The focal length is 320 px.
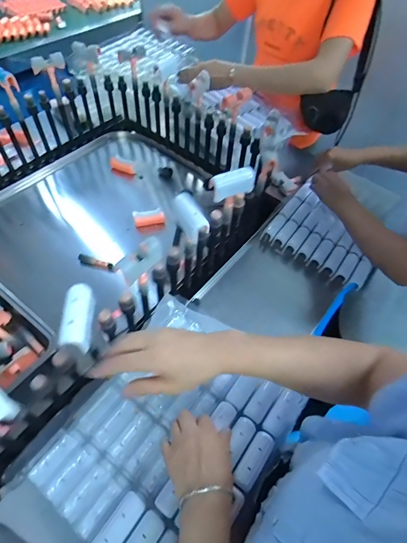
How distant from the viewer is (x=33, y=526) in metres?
0.377

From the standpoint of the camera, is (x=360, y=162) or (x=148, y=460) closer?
(x=148, y=460)

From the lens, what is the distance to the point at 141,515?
39.3 cm

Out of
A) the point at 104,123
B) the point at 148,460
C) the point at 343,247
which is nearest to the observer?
the point at 148,460

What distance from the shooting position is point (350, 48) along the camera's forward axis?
0.785m

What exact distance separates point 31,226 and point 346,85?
1043 mm

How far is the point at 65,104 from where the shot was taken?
2.895 feet

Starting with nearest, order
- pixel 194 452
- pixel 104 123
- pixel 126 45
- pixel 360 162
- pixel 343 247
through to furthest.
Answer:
pixel 194 452 < pixel 343 247 < pixel 360 162 < pixel 104 123 < pixel 126 45

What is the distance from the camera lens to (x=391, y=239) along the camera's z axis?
595 mm

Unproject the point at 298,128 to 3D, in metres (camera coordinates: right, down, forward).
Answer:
(0.296, -0.443, 1.004)

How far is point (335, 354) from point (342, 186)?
0.481 m

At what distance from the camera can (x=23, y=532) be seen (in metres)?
0.370

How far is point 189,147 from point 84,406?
2.484 ft

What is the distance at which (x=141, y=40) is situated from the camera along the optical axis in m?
1.110

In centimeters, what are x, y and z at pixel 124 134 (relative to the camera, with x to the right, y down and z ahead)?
(-24.2, -41.9, 99.0)

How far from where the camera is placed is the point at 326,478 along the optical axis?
0.253 meters

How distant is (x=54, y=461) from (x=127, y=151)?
2.974ft

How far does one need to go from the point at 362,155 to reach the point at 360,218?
0.243 meters

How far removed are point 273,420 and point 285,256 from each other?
40.3cm

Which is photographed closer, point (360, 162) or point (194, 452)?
point (194, 452)

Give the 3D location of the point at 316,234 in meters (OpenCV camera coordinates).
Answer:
(0.272, -0.088, 0.775)

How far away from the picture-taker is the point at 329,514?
0.794ft

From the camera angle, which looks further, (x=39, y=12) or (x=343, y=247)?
(x=39, y=12)
